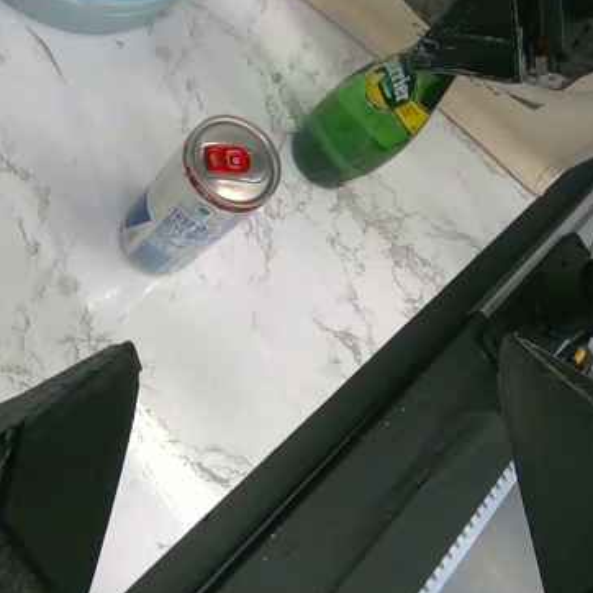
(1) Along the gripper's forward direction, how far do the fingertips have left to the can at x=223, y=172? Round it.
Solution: 0.16 metres.
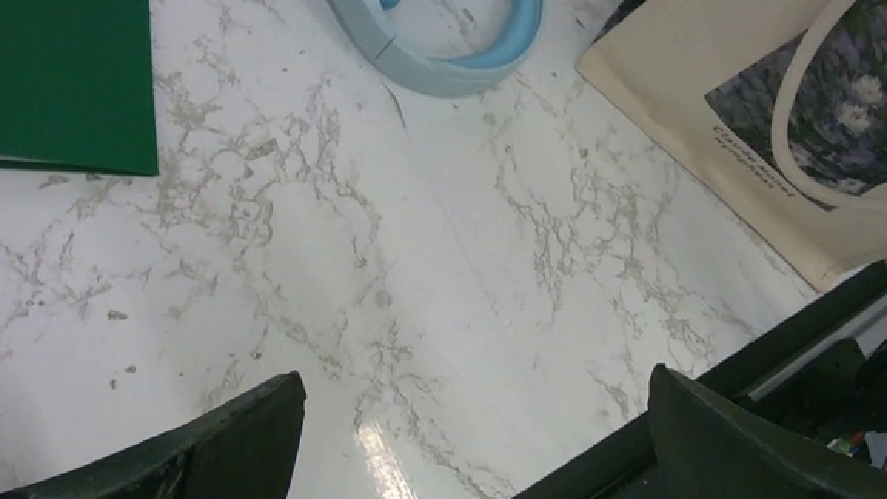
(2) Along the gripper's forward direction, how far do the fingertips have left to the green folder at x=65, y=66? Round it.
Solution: 0.27 metres.
